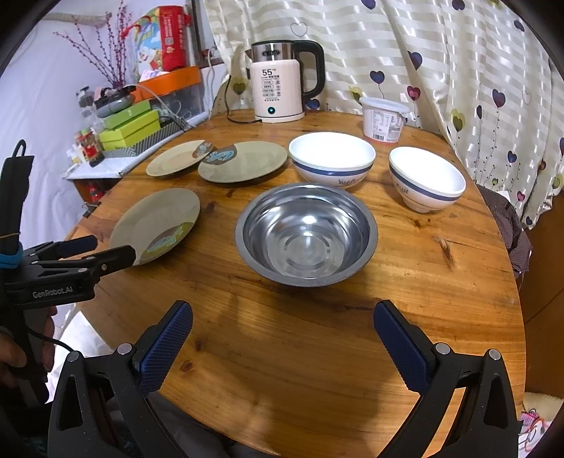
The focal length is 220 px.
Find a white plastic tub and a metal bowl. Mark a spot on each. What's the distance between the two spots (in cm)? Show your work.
White plastic tub: at (384, 116), depth ~ 35.9 cm
Metal bowl: at (302, 234), depth ~ 23.2 cm
Difference in the image plane ~ 31.2 cm
Depth difference = 35.9 - 23.2 = 12.7 cm
Total distance = sqrt(difference in the image plane**2 + depth difference**2) = sqrt(31.2**2 + 12.7**2) = 33.7 cm
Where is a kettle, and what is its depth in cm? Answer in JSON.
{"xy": [277, 67], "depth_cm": 41.2}
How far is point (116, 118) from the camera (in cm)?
44.2
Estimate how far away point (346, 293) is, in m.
0.185
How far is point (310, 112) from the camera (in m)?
0.589
